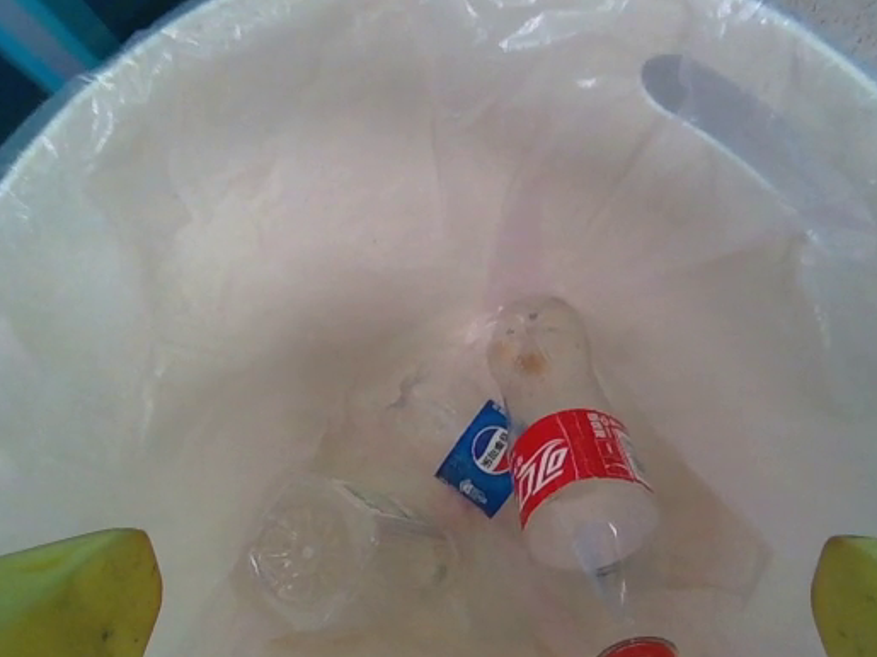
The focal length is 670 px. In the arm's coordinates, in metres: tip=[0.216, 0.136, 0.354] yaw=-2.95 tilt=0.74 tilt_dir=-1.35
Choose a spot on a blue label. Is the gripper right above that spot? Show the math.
Blue label: pixel (475, 460)
Going straight down, the gripper lands at: (499, 524)
Error right in the image ≈ -0.013 m
Error up in the image ≈ 0.035 m
Image right, in the arm's axes = (cos(yaw), sin(yaw)) = (cos(-2.95), sin(-2.95)) = (-0.982, -0.190)
Image up, in the arm's axes = (-sin(yaw), cos(yaw)) = (0.190, -0.982)
Move = error right * image right + error up * image up = -0.013 * (-0.982, -0.190) + 0.035 * (0.190, -0.982) = (0.019, -0.032) m
Target = tip + move = (0.216, 0.136) + (0.019, -0.032) = (0.235, 0.104) m
Length of the move = sqrt(0.019^2 + (-0.032)^2) = 0.037 m
Lined up (within 0.02 m)? 0.037 >= 0.02, so no
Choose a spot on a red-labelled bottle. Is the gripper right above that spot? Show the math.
Red-labelled bottle: pixel (573, 470)
Going straight down, the gripper lands at: (499, 524)
Error right in the image ≈ 0.033 m
Error up in the image ≈ 0.025 m
Image right, in the arm's axes = (cos(yaw), sin(yaw)) = (cos(-2.95), sin(-2.95)) = (-0.982, -0.190)
Image up, in the arm's axes = (-sin(yaw), cos(yaw)) = (0.190, -0.982)
Move = error right * image right + error up * image up = 0.033 * (-0.982, -0.190) + 0.025 * (0.190, -0.982) = (-0.028, -0.031) m
Target = tip + move = (0.216, 0.136) + (-0.028, -0.031) = (0.188, 0.105) m
Length of the move = sqrt((-0.028)^2 + (-0.031)^2) = 0.042 m
Lined up (within 0.02 m)? 0.042 >= 0.02, so no
